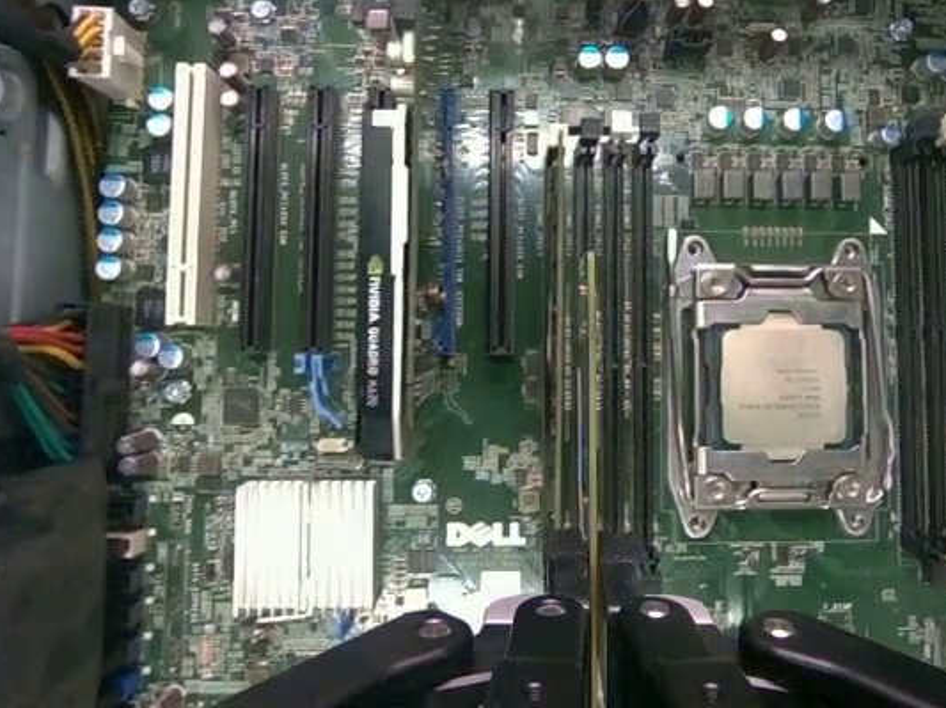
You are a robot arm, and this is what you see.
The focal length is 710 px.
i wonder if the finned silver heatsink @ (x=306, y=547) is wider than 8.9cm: No
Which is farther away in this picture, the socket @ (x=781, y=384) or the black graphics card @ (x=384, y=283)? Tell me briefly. The socket.
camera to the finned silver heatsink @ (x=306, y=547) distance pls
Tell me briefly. 22.4cm from the camera.
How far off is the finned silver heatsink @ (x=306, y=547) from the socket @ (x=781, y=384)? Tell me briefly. Approximately 16.5cm.
